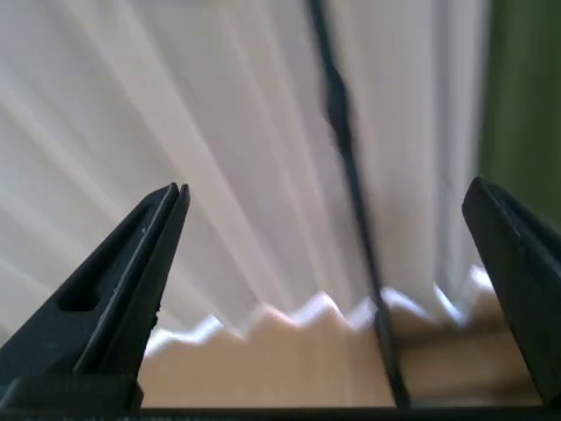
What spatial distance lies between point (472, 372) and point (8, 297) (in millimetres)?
1318

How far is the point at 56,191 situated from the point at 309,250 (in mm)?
588

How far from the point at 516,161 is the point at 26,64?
855mm

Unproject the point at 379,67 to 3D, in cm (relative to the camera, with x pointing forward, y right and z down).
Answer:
(61.6, 16.3, -23.5)

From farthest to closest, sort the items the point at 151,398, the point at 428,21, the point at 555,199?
the point at 151,398
the point at 555,199
the point at 428,21

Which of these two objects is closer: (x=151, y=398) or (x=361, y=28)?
(x=361, y=28)

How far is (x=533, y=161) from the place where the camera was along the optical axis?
2.212ft

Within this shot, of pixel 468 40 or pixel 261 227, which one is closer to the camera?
pixel 468 40

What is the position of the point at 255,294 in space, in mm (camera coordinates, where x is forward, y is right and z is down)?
(1155, -73, 253)

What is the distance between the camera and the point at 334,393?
3.567ft

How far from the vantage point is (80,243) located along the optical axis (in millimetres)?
924

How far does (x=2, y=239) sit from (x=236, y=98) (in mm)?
669

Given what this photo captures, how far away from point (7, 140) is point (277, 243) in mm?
593

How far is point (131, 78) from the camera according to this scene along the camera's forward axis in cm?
62.2

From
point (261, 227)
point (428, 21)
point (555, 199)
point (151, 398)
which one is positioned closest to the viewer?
point (428, 21)

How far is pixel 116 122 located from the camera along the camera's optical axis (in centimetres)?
68.0

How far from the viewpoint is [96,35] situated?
1.863ft

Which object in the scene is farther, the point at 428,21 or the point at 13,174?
the point at 13,174

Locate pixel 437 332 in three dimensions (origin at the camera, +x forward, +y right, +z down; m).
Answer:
(1.102, 0.469, 0.363)

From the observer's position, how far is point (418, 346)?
109.5cm

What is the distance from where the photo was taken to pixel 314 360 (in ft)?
3.81

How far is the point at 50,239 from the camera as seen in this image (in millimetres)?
909
